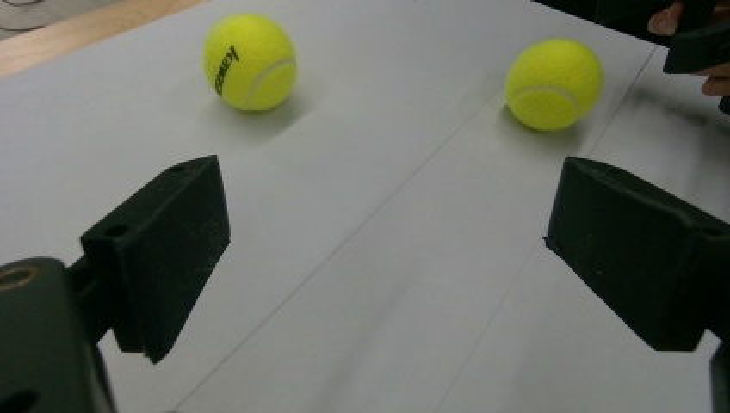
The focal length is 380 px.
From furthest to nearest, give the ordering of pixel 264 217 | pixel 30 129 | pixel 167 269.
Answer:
pixel 30 129, pixel 264 217, pixel 167 269

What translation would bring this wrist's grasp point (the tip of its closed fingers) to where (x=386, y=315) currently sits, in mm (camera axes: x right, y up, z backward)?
(7, -63, -93)

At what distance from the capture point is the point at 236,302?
199 mm

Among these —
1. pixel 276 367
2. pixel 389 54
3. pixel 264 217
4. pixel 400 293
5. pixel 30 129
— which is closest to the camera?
pixel 276 367

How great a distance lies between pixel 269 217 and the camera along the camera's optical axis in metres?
0.233

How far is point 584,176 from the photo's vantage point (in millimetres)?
85

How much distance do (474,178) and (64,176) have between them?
0.900 ft

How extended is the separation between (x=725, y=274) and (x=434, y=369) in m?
0.145

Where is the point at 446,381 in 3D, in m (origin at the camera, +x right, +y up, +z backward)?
(0.040, -0.086, -0.183)

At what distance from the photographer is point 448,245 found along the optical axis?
0.232m

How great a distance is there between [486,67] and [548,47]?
9.3 cm

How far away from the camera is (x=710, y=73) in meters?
0.278

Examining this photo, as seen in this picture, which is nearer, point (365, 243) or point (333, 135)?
point (365, 243)

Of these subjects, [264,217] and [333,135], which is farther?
[333,135]

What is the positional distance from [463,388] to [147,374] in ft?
0.495

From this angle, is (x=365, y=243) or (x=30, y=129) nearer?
(x=365, y=243)

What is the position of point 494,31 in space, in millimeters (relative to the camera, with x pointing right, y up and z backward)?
(140, 188, -400)

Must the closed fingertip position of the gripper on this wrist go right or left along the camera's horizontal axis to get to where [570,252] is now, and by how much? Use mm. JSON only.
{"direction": "right", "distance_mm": 45}

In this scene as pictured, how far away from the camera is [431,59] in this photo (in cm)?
35.7

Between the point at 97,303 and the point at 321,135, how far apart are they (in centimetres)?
23.1

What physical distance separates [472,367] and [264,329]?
0.353ft

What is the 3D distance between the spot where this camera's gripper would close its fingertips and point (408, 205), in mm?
142

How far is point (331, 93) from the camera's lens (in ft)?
1.030

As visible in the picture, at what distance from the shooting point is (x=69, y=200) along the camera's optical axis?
9.00 inches

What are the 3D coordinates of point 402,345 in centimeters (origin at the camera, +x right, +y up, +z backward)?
(1.9, -7.1, -19.2)

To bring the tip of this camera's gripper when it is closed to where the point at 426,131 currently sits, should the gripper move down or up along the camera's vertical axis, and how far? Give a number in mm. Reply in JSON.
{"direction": "up", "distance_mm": 54}

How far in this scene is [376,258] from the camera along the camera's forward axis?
0.222m
